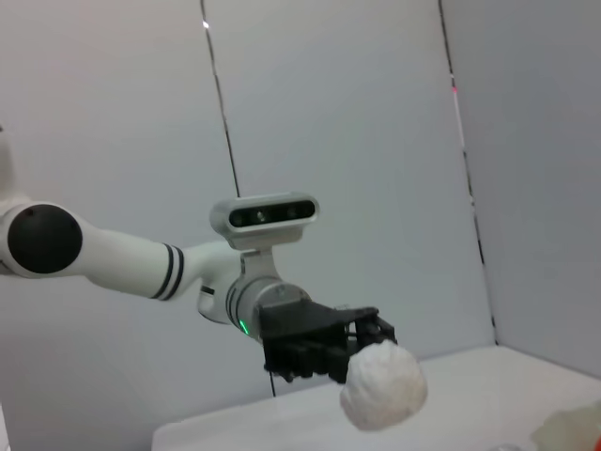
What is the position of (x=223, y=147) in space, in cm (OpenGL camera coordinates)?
(-13.7, 13.1, -94.3)

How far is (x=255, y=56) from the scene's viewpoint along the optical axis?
958mm

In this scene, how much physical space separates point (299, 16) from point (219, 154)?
27.4 centimetres

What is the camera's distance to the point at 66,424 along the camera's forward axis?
89.5 centimetres

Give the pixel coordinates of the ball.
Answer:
[383,384]

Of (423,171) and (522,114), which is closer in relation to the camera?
(522,114)

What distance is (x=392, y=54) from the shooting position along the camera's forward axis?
3.303 feet

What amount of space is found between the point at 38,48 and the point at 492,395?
0.840 m

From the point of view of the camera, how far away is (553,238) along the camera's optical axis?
0.827 metres

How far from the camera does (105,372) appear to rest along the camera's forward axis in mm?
911

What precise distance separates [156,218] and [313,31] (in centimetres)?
41.3

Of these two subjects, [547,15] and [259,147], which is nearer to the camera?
[547,15]

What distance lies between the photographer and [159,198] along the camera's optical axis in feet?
3.018

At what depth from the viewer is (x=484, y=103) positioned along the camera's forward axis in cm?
94.6

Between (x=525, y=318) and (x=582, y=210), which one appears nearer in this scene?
(x=582, y=210)

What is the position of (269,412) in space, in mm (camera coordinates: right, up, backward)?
(-56, -283, -870)

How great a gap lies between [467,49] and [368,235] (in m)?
0.355

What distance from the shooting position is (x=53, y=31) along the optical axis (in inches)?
34.73
